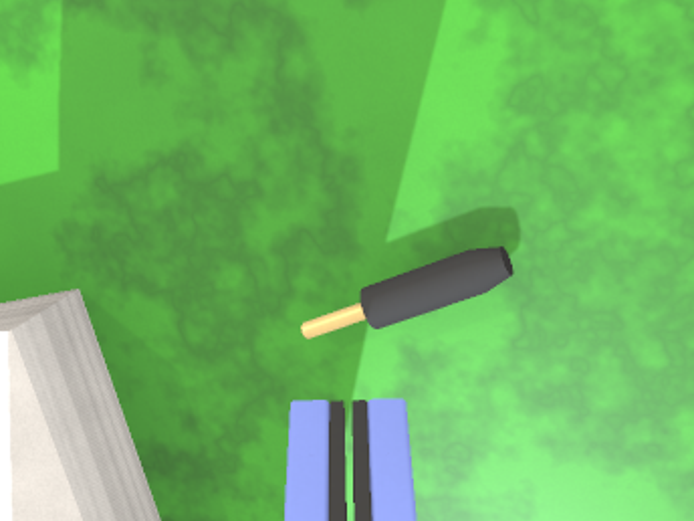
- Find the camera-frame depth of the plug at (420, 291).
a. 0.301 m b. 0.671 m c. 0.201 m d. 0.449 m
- c
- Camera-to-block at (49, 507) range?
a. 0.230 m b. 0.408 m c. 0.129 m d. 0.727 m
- a
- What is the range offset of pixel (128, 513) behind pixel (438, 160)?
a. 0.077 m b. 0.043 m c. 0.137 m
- b
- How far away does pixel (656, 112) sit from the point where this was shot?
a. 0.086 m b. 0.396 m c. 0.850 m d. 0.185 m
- d
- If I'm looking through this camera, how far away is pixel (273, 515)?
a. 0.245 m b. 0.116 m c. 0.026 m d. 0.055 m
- a
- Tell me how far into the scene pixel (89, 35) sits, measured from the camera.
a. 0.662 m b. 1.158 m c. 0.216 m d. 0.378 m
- c
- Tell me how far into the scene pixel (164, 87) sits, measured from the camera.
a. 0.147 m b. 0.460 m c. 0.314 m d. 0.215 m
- d
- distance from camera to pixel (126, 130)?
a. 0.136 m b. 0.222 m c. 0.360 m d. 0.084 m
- b
